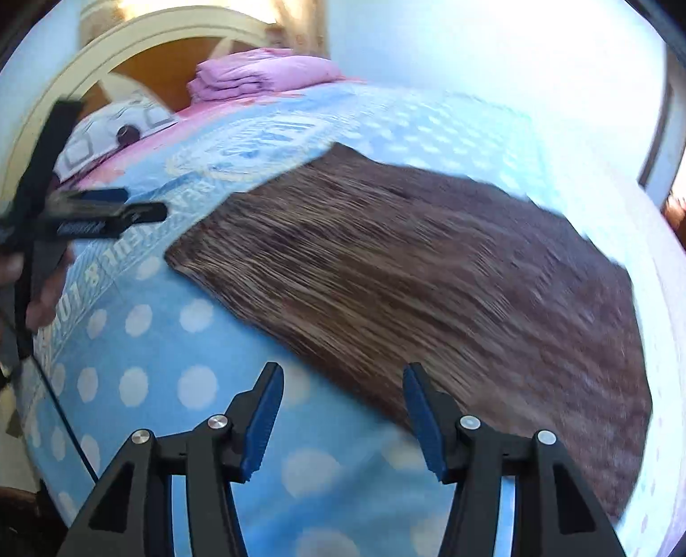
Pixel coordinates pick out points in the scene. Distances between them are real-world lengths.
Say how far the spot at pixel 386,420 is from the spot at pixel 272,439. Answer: 6.2 centimeters.
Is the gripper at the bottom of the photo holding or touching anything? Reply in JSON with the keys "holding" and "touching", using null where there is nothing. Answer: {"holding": null, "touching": null}
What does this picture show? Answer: A bed with polka-dotted bedding and a brown cloth spread across it, with open black gripper fingers in the foreground and a hand holding a black device at the left.
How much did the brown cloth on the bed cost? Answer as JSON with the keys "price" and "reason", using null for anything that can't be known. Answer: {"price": null, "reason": "The photo can't tell what the cloth cost."}
